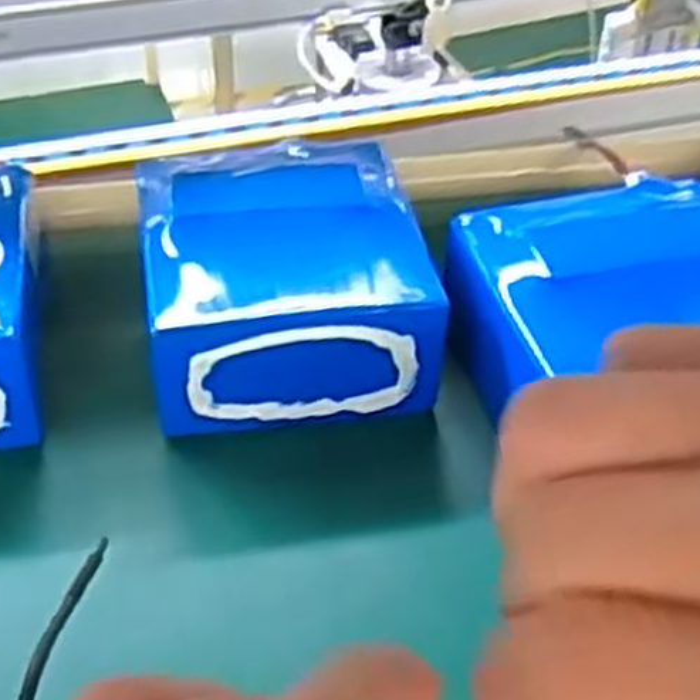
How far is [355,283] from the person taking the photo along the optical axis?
0.52 meters

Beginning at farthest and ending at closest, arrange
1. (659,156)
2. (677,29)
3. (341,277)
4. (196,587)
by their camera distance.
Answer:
(677,29)
(659,156)
(341,277)
(196,587)

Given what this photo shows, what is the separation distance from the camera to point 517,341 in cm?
50.7

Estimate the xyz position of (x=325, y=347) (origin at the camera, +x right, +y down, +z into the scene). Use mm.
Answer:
(-12, -1, 526)

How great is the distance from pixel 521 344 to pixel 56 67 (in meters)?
1.81

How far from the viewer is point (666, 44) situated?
156.4 cm

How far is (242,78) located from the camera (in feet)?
7.37

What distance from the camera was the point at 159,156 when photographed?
61.1cm

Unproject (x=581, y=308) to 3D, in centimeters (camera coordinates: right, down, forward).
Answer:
(10.7, -1.8, 51.8)

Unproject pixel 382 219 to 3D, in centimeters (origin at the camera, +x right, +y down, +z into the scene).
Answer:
(1.6, -6.3, 55.0)

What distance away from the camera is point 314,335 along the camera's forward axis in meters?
0.52

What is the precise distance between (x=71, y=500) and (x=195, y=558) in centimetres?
7.6

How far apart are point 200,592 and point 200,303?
132 mm

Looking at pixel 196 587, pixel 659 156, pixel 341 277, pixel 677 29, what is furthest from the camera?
pixel 677 29

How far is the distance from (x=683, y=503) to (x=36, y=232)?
0.49 metres

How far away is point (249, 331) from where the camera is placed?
1.688 feet

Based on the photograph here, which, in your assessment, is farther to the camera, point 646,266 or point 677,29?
point 677,29

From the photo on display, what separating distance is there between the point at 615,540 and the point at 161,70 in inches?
82.05

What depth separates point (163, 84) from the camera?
2136mm

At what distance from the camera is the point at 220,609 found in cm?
46.1

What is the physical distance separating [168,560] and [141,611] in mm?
31

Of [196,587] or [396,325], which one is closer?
[196,587]

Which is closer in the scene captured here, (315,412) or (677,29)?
(315,412)
